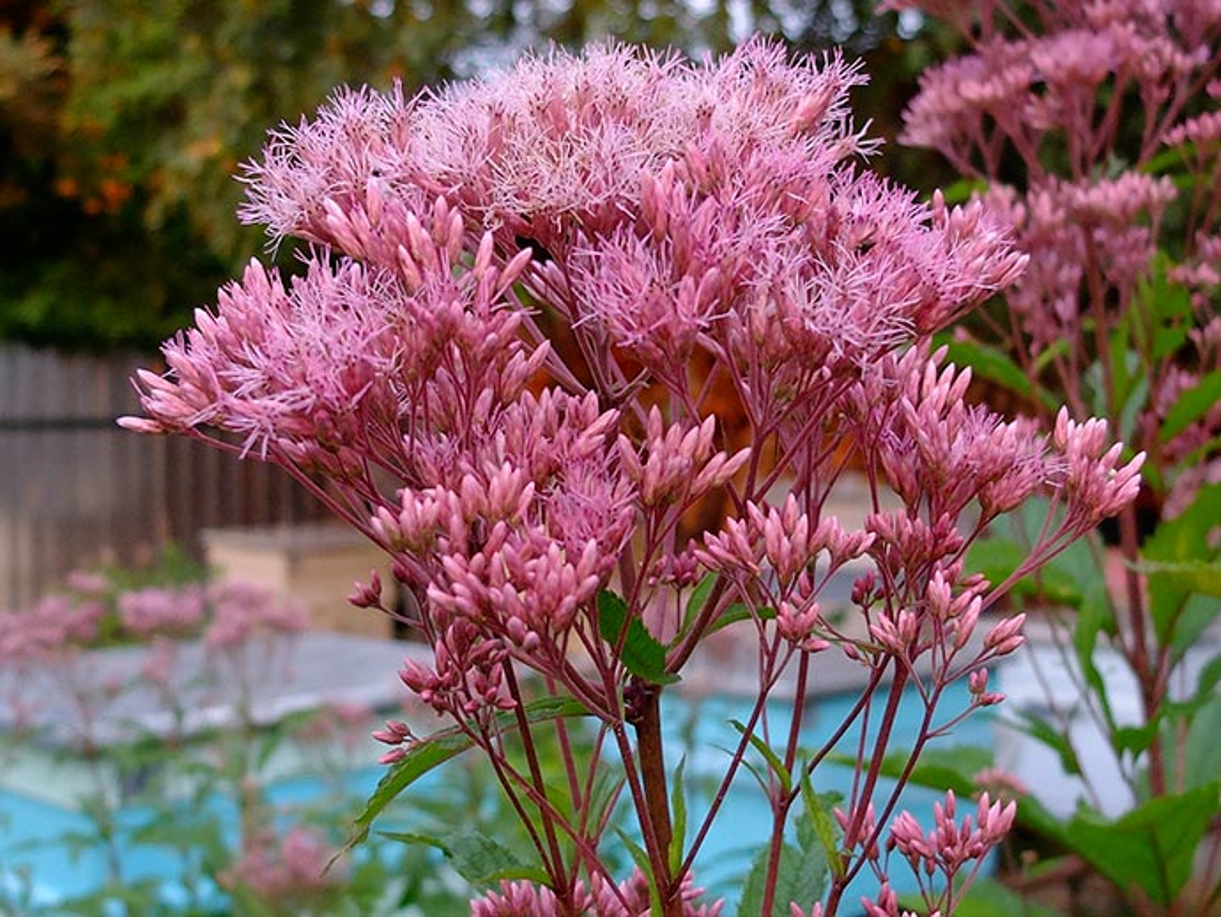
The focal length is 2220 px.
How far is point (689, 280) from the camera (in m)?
0.783
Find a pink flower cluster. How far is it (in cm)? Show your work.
Pixel: (284, 866)
Opposite edges: (220, 875), (342, 870)
Apparent size = sqrt((342 - 220)^2 + (875 - 870)^2) = 122 px
Actual size: about 7.5 cm
Distance = focal length * actual size / apparent size = 2220 * 7.5 / 122 = 136.5 cm
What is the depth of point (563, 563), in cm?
76.5
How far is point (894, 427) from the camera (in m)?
0.821
